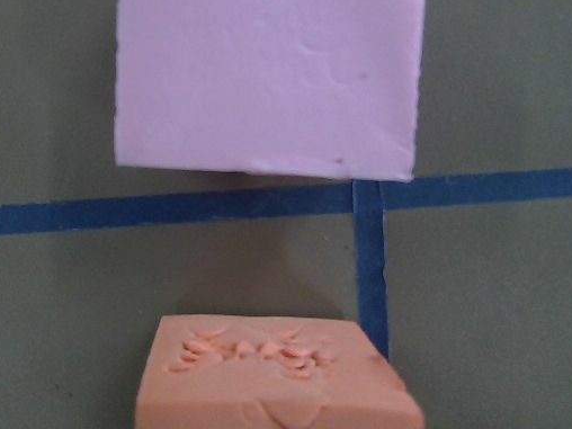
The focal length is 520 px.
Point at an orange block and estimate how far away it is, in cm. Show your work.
Location: (276, 384)
Edge pixels: (144, 371), (394, 371)
Size in the image = 394 - 144 = 250 px
True size ≈ 6.1 cm
Distance = focal length · true size / size in the image = 520 · 6.1 / 250 = 12.7 cm
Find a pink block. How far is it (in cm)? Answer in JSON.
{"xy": [271, 30], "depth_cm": 10.5}
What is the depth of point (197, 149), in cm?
10.7
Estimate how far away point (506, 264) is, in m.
0.169
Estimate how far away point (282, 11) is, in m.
0.105
